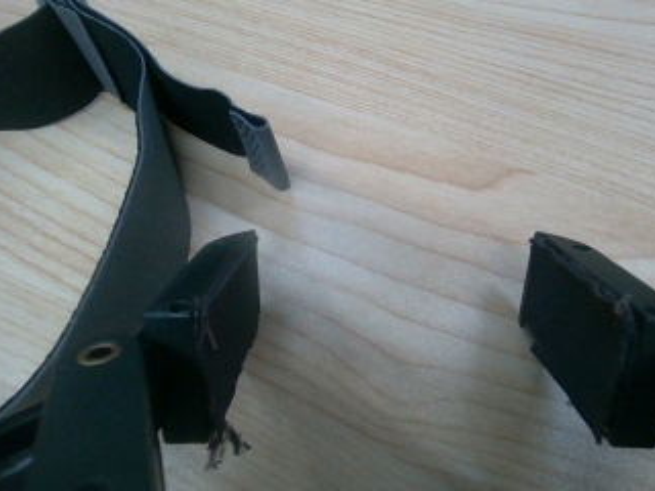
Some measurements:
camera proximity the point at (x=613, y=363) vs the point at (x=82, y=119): point at (x=613, y=363)
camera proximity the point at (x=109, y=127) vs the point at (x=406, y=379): point at (x=406, y=379)
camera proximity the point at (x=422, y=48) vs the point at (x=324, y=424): point at (x=324, y=424)
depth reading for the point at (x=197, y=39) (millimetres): 162
